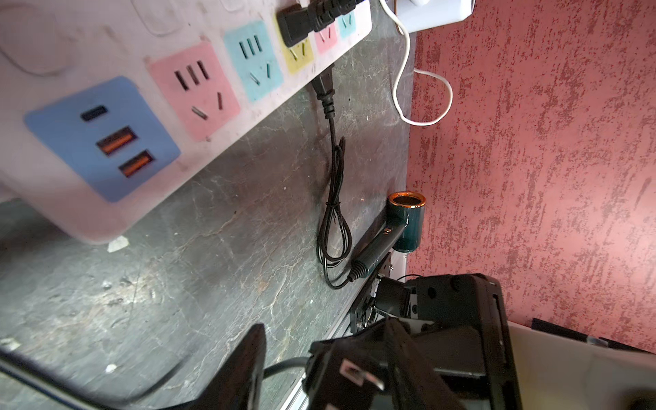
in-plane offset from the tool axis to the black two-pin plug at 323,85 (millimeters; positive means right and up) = (-2, 83)
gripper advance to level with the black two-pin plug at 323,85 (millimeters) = 171
